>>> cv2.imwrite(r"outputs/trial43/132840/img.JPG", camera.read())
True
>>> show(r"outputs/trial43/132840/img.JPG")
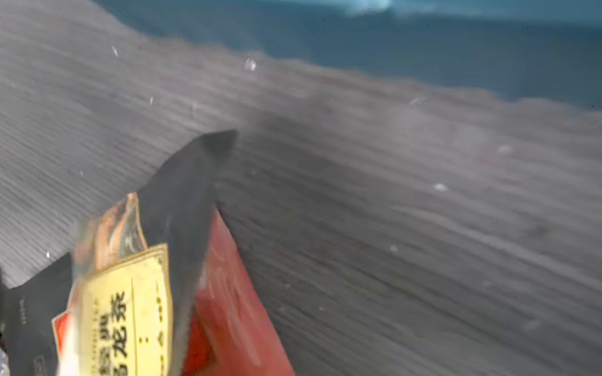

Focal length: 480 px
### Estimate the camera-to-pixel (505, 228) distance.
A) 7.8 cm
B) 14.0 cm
B

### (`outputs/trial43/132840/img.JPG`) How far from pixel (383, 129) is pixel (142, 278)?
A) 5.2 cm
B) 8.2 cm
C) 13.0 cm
B

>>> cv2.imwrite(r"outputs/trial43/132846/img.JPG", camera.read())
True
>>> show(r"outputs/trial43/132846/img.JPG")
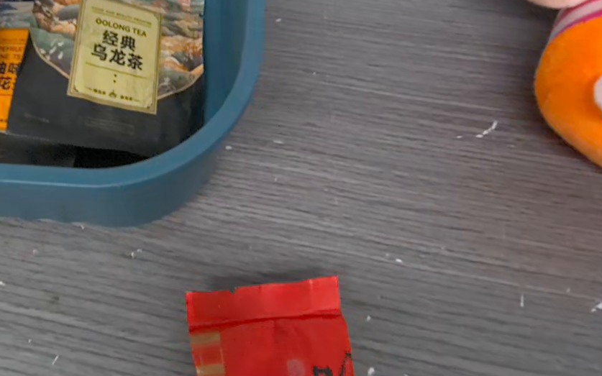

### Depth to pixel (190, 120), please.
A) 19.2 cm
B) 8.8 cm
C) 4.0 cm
A

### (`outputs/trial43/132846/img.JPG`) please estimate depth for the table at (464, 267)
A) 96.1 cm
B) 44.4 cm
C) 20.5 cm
C

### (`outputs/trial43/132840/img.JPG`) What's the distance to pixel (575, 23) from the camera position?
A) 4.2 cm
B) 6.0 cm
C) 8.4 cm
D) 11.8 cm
C

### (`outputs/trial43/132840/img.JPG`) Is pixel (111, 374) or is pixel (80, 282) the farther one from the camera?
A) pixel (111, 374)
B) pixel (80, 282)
B

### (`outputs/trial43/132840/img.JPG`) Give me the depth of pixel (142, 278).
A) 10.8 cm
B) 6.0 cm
A

